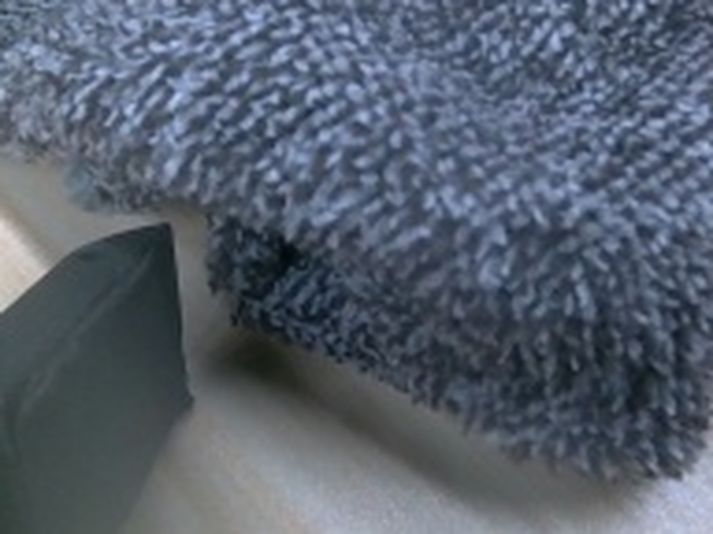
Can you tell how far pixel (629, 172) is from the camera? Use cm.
7.5 cm
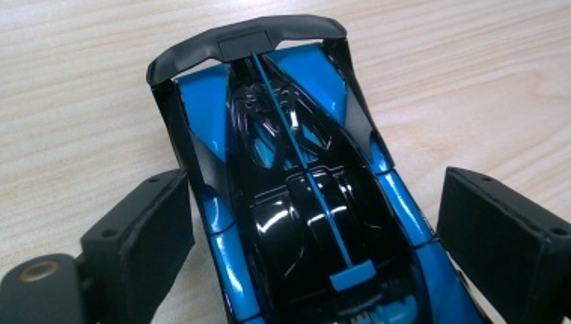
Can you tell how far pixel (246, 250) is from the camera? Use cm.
8.1 cm
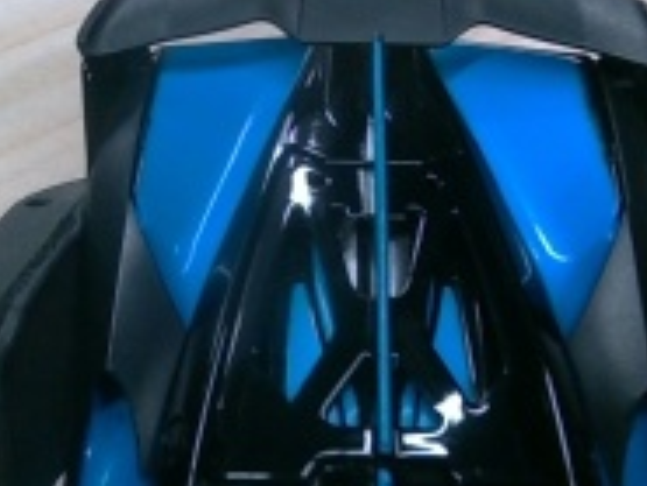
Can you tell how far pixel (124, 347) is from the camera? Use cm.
7.7 cm
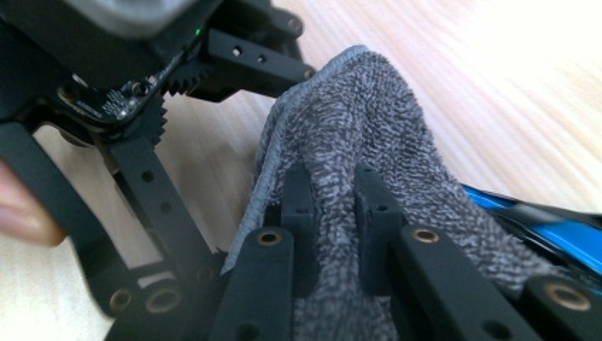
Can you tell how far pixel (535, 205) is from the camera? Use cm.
12.0 cm
